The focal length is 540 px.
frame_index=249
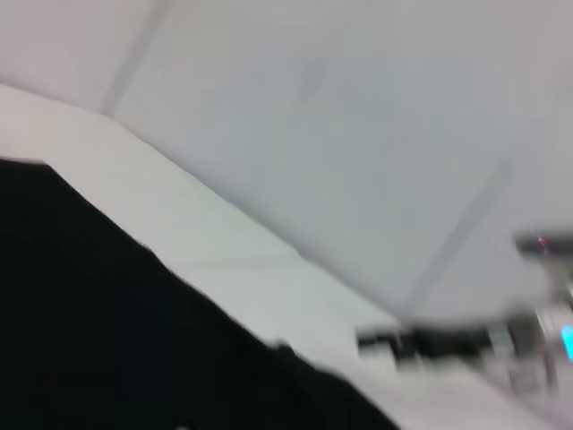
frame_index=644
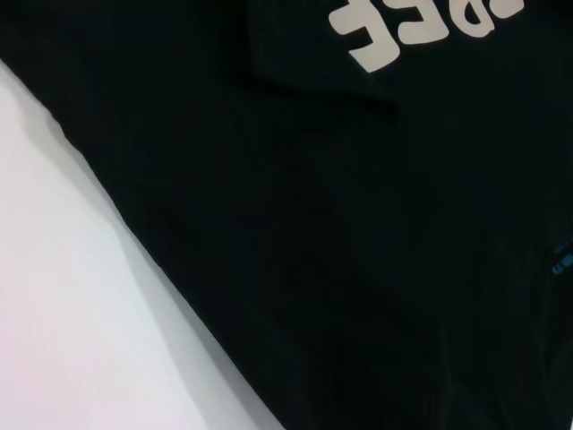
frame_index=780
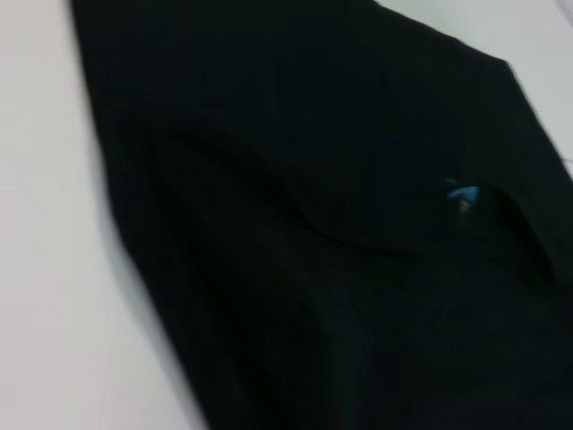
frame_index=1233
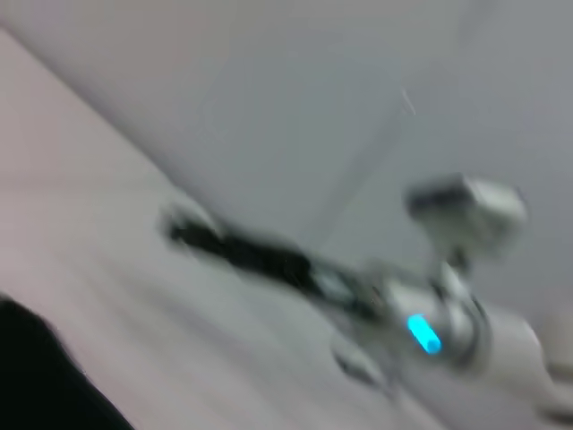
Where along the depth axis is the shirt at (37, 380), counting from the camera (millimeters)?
300

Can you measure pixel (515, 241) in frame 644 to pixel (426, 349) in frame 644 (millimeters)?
83

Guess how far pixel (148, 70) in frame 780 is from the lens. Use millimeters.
295

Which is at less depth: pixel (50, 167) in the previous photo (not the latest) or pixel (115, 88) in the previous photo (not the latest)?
pixel (50, 167) in the previous photo (not the latest)

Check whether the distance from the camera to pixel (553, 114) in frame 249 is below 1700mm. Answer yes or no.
yes

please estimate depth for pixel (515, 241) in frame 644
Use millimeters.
272

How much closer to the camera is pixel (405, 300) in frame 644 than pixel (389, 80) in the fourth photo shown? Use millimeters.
414

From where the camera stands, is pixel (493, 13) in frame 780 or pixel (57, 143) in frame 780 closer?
pixel (57, 143) in frame 780

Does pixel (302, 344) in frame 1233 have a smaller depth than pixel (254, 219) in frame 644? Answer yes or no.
no

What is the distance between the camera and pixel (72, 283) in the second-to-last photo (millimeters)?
211

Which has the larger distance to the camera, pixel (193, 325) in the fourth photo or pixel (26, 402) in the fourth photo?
pixel (193, 325) in the fourth photo

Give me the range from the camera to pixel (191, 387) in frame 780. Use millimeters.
217

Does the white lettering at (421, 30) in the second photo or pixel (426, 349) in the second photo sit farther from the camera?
white lettering at (421, 30) in the second photo

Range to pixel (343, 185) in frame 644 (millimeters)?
234

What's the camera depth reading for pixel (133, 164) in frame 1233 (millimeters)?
672

